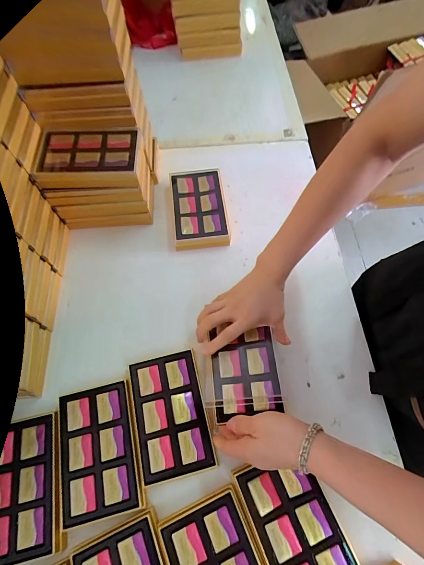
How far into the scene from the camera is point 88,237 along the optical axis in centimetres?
59.3

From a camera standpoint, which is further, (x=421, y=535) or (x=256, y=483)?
(x=256, y=483)

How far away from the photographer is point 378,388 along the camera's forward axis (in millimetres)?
434

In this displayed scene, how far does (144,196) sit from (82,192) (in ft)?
0.345

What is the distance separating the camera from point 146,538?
36.7cm

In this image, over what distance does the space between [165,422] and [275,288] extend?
24.5cm

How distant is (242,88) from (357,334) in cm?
68.7

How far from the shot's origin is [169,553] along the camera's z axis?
361 millimetres

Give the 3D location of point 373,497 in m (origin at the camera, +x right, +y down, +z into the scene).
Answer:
(0.141, 0.187, 0.259)

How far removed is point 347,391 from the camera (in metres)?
0.464

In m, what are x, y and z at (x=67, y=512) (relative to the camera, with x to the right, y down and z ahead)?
(-0.184, 0.294, 0.380)

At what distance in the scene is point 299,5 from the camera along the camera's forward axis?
1.373 meters

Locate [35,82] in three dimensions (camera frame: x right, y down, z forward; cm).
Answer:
(-28.1, -31.8, 47.3)

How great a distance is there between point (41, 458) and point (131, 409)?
131mm

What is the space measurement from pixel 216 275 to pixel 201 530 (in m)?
0.376

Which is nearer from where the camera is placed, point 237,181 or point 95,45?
point 95,45

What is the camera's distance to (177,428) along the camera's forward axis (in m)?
0.416

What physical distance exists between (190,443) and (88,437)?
0.143 meters

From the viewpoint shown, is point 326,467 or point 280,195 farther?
point 280,195

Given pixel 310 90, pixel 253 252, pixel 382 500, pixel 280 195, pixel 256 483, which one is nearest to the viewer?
pixel 382 500

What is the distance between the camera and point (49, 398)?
1.526 feet

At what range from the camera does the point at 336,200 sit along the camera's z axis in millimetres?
372

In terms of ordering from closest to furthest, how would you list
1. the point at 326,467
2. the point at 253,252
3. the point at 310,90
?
the point at 326,467, the point at 253,252, the point at 310,90
